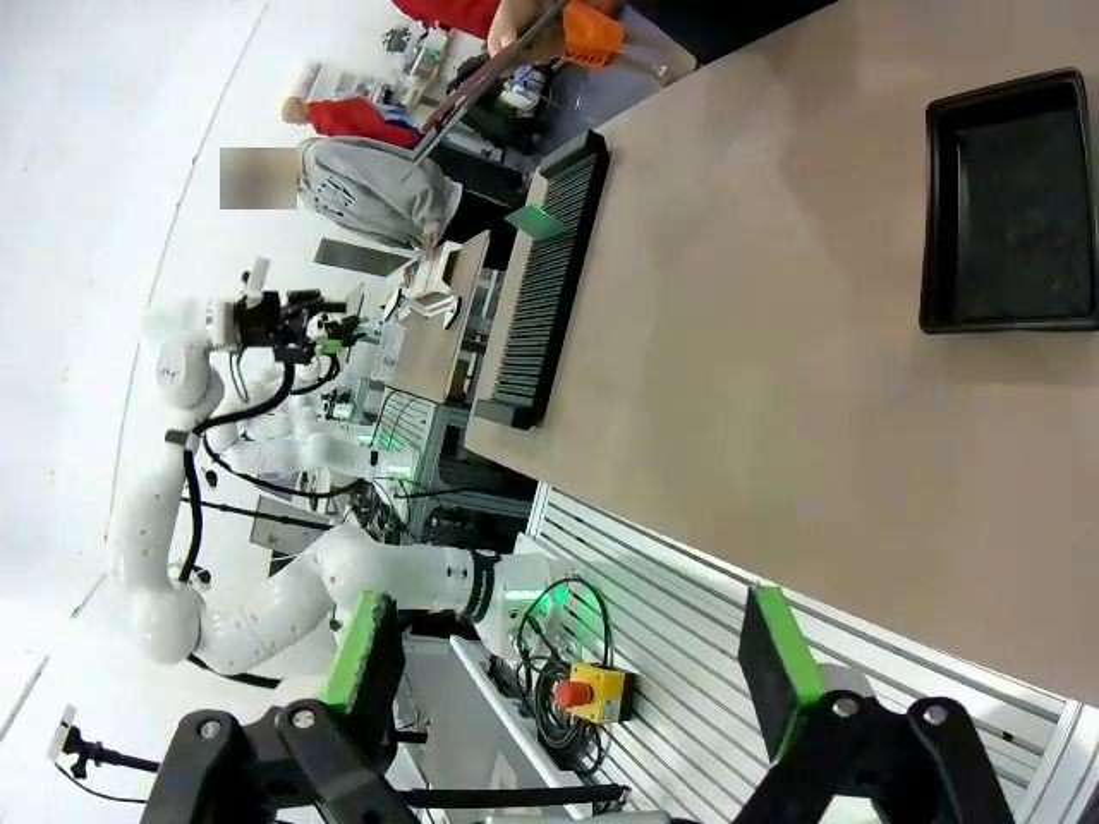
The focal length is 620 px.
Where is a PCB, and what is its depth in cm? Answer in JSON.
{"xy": [536, 225], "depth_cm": 98.0}
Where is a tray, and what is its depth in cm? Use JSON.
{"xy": [936, 206], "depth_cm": 35.6}
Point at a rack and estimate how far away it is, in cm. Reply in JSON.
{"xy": [546, 316], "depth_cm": 92.3}
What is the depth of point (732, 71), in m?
0.66
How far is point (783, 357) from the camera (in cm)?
51.1
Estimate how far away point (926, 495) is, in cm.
35.8
